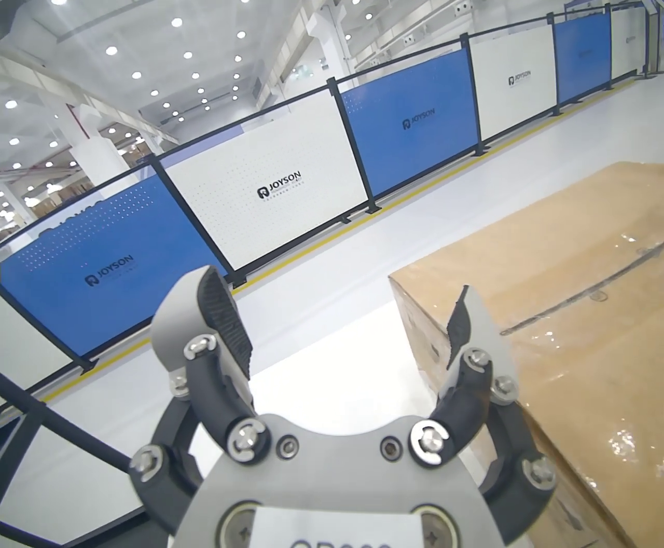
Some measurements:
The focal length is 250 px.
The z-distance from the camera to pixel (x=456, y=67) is 2.16 meters.
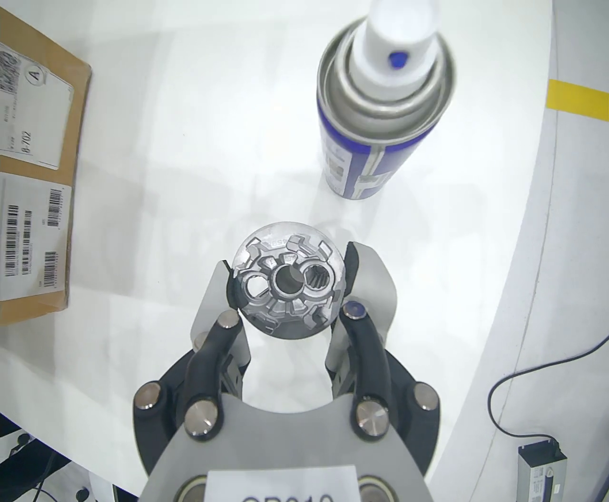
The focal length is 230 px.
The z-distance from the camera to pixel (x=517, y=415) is 0.65 meters.
